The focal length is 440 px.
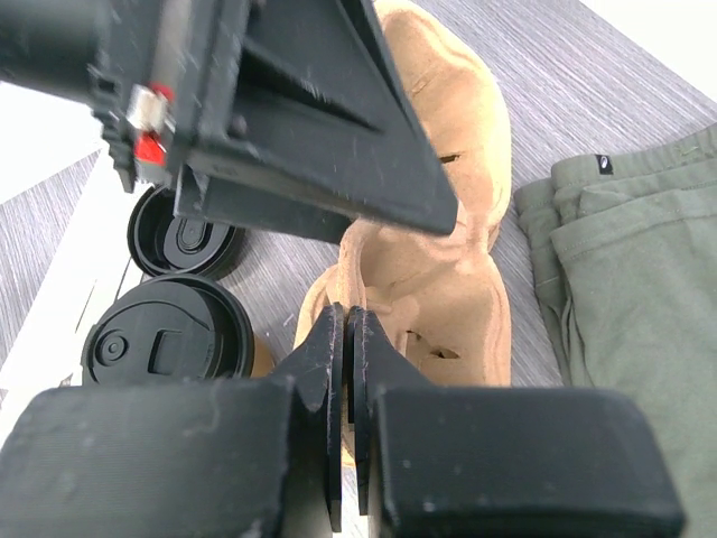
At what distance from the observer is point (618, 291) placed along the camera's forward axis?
25.6 centimetres

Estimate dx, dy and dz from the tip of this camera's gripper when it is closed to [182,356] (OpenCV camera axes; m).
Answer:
(-0.081, 0.024, 0.056)

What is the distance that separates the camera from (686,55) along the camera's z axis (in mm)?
344

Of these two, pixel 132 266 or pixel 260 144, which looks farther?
pixel 132 266

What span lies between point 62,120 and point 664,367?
0.526 metres

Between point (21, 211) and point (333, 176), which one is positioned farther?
point (21, 211)

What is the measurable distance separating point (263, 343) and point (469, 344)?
14.8 centimetres

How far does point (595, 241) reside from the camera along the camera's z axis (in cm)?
25.4

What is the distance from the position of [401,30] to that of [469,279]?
0.367ft

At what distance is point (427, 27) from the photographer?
0.624 ft

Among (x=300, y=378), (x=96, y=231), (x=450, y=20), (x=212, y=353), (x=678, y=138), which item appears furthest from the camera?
(x=450, y=20)

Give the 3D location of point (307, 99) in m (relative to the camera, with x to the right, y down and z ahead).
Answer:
(-0.013, -0.042, 0.108)

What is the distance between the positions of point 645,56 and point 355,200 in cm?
37.5

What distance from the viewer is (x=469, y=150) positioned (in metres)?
0.207

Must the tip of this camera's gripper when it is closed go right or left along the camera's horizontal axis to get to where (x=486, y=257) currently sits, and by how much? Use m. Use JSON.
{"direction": "right", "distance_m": 0.061}

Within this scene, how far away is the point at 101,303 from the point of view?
333 millimetres

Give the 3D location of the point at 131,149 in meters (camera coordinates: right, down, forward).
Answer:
(-0.058, -0.030, 0.111)

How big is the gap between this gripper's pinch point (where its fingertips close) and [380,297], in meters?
0.047

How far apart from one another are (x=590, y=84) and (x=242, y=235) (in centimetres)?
30.4

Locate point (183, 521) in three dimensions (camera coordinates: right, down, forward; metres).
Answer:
(-0.012, 0.017, 0.030)

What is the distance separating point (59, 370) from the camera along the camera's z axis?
0.317m

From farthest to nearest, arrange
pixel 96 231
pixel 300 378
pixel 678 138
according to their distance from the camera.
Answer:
pixel 96 231
pixel 678 138
pixel 300 378

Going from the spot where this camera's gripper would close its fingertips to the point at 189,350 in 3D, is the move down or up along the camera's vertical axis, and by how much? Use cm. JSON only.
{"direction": "down", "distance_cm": 2.0}

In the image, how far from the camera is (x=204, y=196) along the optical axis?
0.174 meters

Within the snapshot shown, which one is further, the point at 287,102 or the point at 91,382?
the point at 91,382

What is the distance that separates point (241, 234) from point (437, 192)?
0.734 ft

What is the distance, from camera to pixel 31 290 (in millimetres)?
351
